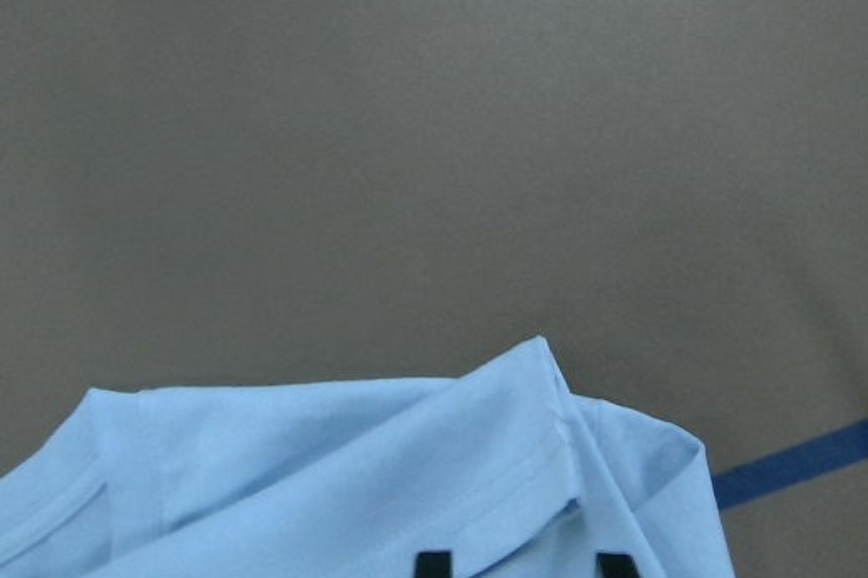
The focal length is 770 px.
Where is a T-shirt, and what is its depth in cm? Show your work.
Position in the image: (506, 473)
Edges: (27, 459), (704, 459)
Size in pixels = 704 - 27 = 677 px
Actual size ≈ 21.6 cm
Distance from the camera = focal length × actual size / size in pixels = 770 × 21.6 / 677 = 24.6 cm
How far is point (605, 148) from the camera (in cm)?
24.2
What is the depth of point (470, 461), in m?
0.23
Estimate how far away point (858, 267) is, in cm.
22.5
